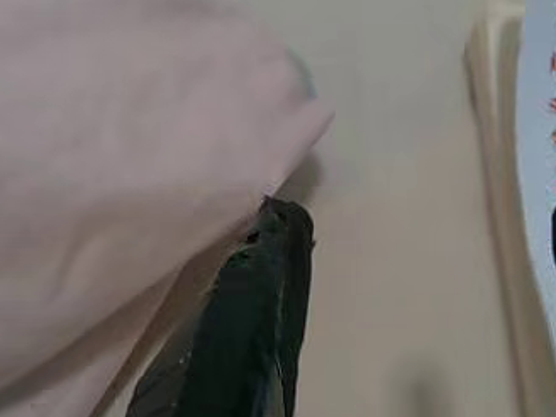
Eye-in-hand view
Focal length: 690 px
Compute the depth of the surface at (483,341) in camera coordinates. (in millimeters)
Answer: 236
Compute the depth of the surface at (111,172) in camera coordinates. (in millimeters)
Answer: 190
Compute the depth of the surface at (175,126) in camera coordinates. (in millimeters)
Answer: 202
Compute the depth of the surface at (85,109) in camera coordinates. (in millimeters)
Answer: 191
